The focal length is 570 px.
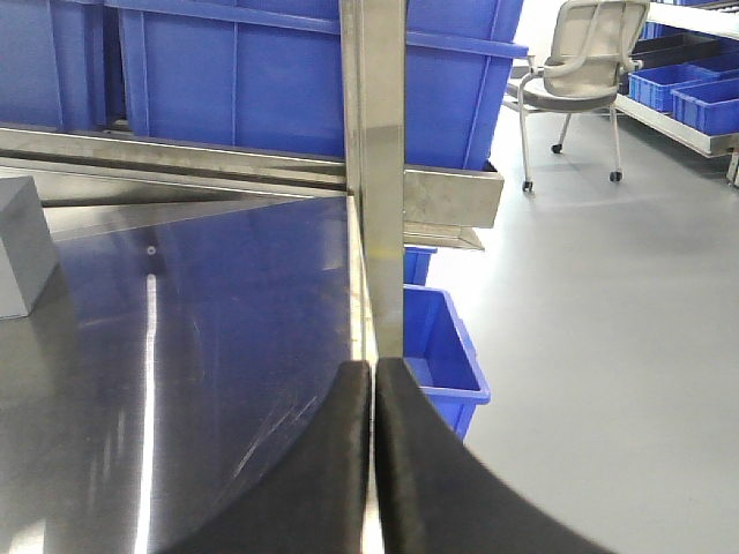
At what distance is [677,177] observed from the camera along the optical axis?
279.6 centimetres

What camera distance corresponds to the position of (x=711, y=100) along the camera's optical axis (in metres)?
2.901

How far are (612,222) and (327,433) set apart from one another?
250.4 centimetres

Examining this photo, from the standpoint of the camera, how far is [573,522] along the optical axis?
1.152m

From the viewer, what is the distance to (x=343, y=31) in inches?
22.14

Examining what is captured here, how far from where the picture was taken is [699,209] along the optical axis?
247.3 centimetres

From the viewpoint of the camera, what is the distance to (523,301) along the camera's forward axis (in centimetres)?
186.5

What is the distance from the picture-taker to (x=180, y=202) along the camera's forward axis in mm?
645

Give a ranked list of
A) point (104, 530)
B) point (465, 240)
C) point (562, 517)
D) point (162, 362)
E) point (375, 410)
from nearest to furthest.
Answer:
1. point (375, 410)
2. point (104, 530)
3. point (162, 362)
4. point (465, 240)
5. point (562, 517)

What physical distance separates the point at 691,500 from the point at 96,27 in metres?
1.344

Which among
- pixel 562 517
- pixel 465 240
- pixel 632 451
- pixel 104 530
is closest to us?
pixel 104 530

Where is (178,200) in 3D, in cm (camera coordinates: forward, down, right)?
(64.2, -6.7, -21.3)

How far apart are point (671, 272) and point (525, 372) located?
0.818 meters

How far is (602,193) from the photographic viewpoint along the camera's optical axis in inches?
103.72

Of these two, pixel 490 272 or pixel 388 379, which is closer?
pixel 388 379

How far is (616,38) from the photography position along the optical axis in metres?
2.537

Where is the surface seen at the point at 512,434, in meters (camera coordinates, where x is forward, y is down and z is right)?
(1.363, 0.415, 0.339)

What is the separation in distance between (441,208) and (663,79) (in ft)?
10.447

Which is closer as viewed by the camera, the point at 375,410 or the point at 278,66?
the point at 375,410

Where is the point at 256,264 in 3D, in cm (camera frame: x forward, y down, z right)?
(49.0, 0.4, -9.6)

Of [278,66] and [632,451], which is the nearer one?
[278,66]

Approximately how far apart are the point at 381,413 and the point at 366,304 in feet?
1.110

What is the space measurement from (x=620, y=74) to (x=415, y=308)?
2027mm
